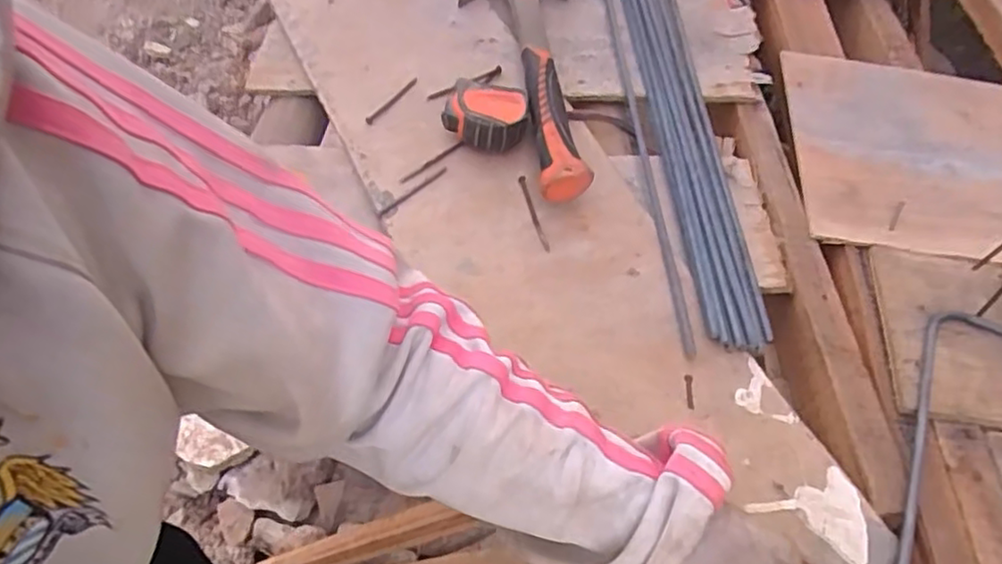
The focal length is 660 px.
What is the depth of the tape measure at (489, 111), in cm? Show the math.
Endpoints: (442, 110), (526, 126)
Physical size ~ 7.3 cm
Size in pixels = sqrt((526 - 442)**2 + (126 - 110)**2) = 86 px
Distance from the camera = focal length * physical size / size in pixels = 660 * 7.3 / 86 = 56.0 cm
